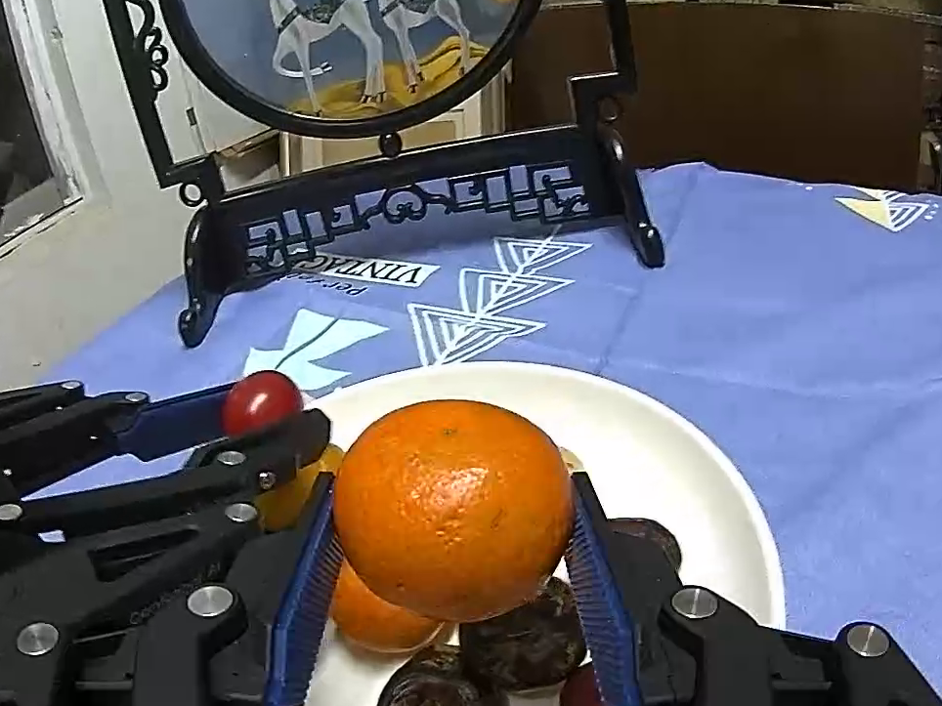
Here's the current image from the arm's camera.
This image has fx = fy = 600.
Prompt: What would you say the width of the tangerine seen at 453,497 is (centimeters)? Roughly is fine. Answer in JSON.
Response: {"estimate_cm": 4}

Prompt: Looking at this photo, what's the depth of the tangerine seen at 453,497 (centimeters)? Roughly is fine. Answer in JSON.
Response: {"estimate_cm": 9}

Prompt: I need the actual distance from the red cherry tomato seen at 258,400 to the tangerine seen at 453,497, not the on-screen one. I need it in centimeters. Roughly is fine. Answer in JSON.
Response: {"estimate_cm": 11}

